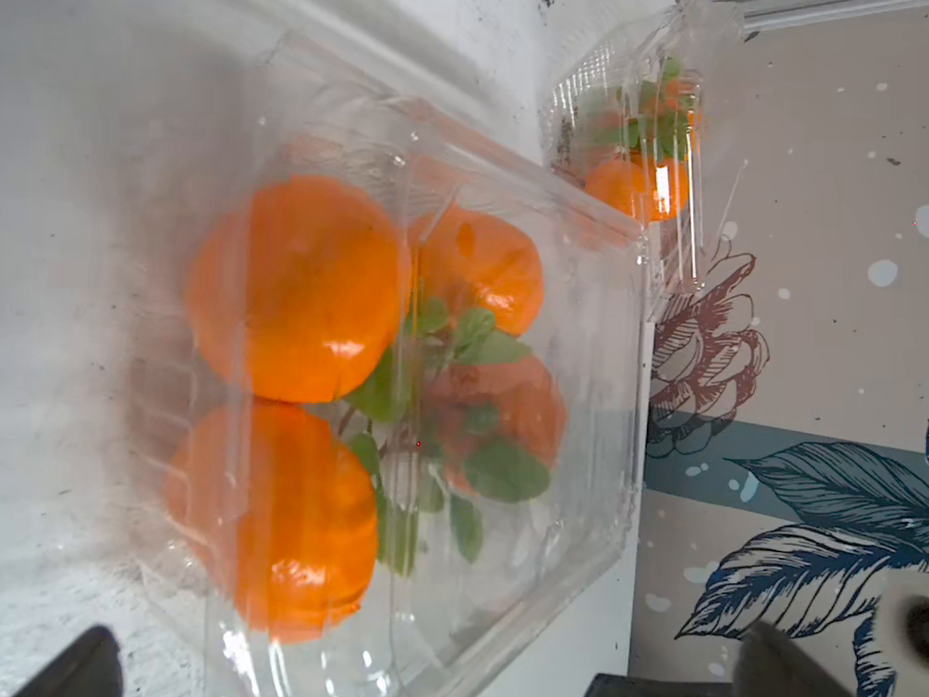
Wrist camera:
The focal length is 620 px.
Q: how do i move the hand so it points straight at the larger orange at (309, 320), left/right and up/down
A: Left: 0.03 metres; up: 0.02 metres.
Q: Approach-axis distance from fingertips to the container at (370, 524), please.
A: Approximately 0.06 metres.
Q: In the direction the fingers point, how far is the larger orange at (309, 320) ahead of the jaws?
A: Approximately 0.07 metres.
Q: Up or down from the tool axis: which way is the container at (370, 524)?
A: Down.
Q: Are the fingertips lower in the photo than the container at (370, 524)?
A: Yes.
